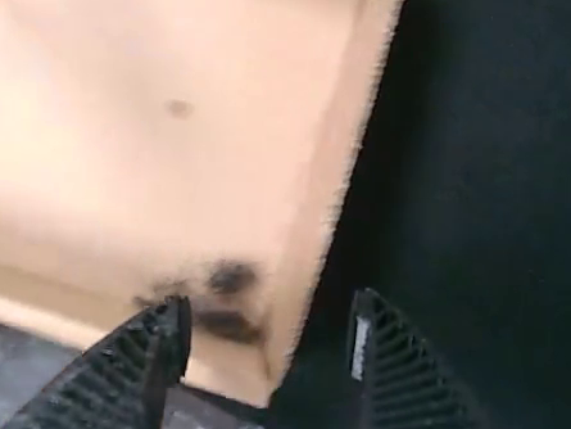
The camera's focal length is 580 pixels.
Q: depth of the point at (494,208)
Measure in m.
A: Roughly 0.206 m
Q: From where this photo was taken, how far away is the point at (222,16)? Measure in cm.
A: Roughly 20.5 cm
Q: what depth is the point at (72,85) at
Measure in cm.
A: Roughly 19.8 cm
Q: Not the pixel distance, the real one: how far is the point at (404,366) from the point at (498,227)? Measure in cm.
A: Roughly 11.2 cm
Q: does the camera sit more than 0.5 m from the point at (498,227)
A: No
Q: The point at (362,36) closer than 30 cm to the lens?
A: Yes
